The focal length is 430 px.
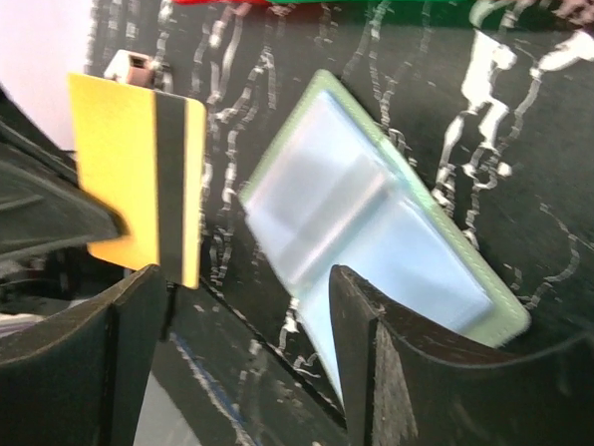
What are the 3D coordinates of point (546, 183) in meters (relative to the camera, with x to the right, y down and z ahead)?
(0.089, -0.014, 0.161)

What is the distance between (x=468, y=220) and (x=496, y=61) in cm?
6.3

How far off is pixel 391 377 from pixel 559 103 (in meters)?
0.13

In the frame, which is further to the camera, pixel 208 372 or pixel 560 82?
pixel 208 372

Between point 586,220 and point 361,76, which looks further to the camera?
point 361,76

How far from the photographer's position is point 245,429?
30.0 centimetres

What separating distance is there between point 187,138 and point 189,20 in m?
0.26

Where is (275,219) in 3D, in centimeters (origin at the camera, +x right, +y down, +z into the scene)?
(-1.3, -0.2, 25.6)

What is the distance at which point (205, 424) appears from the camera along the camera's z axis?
1.101 feet

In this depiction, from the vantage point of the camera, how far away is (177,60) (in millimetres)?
374

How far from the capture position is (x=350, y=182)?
0.22 m

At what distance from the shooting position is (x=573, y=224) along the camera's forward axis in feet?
0.51

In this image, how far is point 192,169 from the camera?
155mm

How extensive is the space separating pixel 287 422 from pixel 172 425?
0.539ft

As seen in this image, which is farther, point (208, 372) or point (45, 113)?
point (45, 113)

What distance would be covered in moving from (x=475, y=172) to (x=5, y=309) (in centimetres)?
36.7

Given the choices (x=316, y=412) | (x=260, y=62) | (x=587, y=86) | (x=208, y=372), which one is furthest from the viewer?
(x=208, y=372)

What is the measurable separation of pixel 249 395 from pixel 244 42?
0.25 metres

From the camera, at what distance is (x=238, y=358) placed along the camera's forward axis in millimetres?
308

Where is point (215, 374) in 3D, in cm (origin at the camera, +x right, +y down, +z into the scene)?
(-6.3, 11.7, 33.0)

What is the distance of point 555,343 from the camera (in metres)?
0.16

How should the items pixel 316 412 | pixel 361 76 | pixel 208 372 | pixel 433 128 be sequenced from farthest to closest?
pixel 208 372
pixel 316 412
pixel 361 76
pixel 433 128

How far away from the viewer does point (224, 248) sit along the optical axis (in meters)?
0.32
